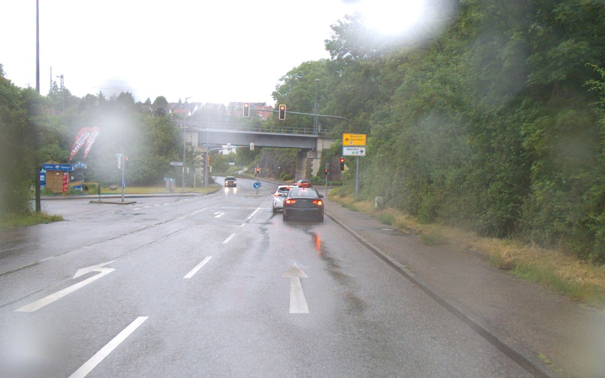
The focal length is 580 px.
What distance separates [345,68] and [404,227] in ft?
109

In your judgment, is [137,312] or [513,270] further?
[513,270]

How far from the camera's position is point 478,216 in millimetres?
16065

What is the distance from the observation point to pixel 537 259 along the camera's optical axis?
11374 millimetres

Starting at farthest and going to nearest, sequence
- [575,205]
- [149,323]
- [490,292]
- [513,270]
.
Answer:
[513,270], [575,205], [490,292], [149,323]

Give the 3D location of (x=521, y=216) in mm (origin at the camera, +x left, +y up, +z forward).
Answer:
(-5311, -628, 14113)

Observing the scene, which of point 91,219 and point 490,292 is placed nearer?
point 490,292

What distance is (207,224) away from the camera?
71.7 ft

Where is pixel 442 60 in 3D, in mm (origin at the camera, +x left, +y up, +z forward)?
(-6018, 5274, 24973)

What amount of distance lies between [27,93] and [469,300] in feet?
65.3

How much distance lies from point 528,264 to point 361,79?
39.2 metres

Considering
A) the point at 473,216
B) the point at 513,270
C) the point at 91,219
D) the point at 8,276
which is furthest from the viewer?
the point at 91,219

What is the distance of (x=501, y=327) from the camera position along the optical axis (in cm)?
613

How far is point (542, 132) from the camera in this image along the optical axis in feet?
38.4

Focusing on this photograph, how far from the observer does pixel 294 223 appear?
80.7 ft

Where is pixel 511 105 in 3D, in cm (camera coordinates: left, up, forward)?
(-582, 221, 1617)

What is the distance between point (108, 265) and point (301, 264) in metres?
3.72

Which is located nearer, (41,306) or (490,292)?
(41,306)

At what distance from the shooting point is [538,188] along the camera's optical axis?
44.8 ft

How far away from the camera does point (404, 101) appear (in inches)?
1149

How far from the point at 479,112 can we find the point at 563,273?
759cm

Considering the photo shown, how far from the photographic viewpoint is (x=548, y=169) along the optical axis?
491 inches

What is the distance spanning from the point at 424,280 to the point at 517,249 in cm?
417
